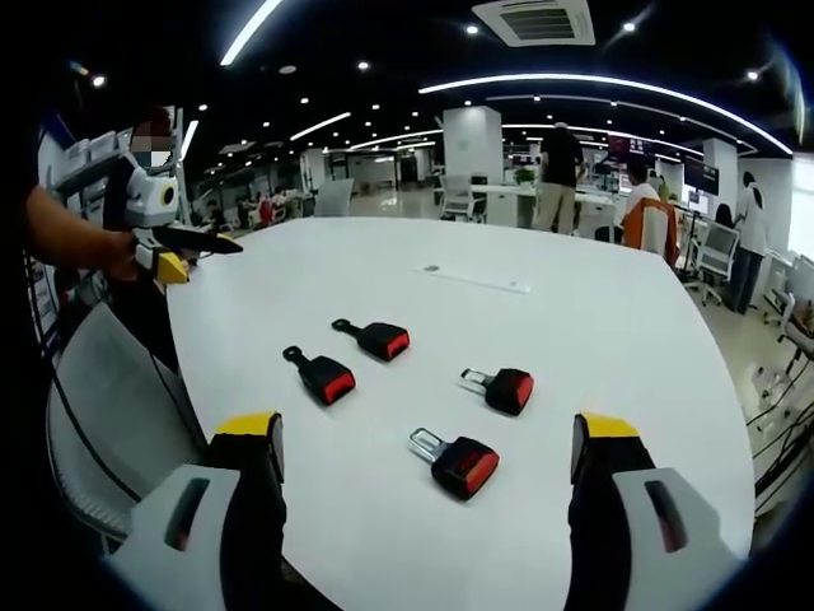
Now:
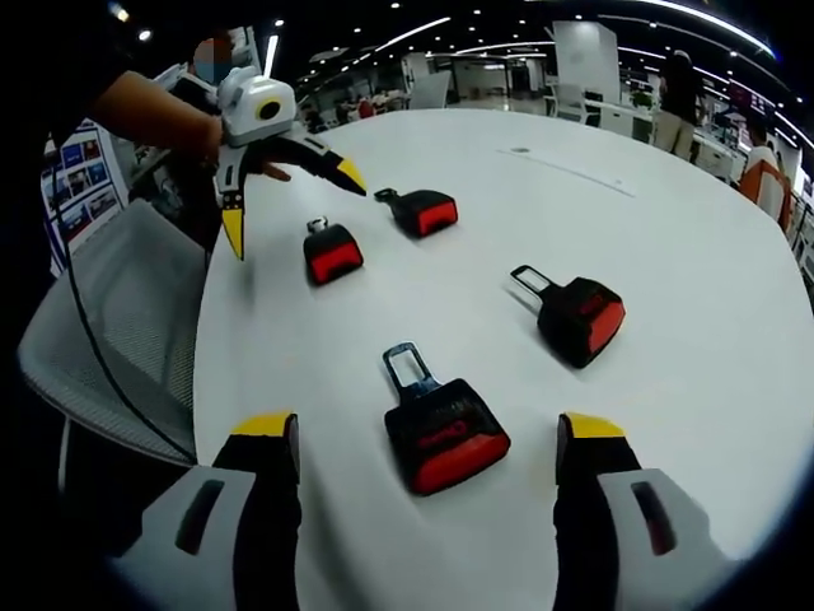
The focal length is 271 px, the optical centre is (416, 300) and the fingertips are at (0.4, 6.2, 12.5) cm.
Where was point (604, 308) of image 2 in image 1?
[522, 381]
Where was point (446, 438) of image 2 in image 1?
[471, 461]
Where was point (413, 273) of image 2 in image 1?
[395, 386]
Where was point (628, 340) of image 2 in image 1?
[544, 393]
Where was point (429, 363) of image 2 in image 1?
[437, 435]
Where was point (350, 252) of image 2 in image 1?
[347, 379]
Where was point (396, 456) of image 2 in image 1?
[443, 486]
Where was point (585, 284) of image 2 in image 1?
[507, 371]
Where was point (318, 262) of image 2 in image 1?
[327, 389]
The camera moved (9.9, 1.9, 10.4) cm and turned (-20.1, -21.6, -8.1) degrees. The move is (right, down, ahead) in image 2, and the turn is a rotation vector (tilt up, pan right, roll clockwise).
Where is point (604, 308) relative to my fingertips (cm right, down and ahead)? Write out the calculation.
Match in image 1: (522, 381)
Lens distortion: too large to triangulate
Depth: about 13.6 cm
Right of the camera: about 11.5 cm
Down from the camera: about 0.5 cm
From the fingertips = (right, down, depth) - fingertips = (11.5, 0.5, 13.6) - (0.4, 6.2, 12.5) = (11.1, -5.7, 1.1) cm
Would closing now pinch that exact spot? no
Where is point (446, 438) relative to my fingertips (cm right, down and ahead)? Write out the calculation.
Match in image 1: (471, 461)
Lens distortion: large, but it mostly cancels out here
Without the rotation = (471, 461) rotated by (20.1, 21.6, 8.1) degrees = (557, 376)
Disparity in x = 557 - 446 = 111 px
Pixels from centre = 557 - 416 = 141 px
Depth = (focal length * move right - pixels from centre * move ahead) / disparity = (271 * 9.9 - 141 * 10.4) / 111 = (2682.9 - 1466.4) / 111 = 1216.5 / 111 = 11.0 cm
Right of the camera: about 1.4 cm
Down from the camera: about 6.3 cm
From the fingertips = (right, down, depth) - fingertips = (1.4, 6.3, 11.0) - (0.4, 6.2, 12.5) = (1.0, 0.1, -1.5) cm
Would closing now pinch that exact spot? yes
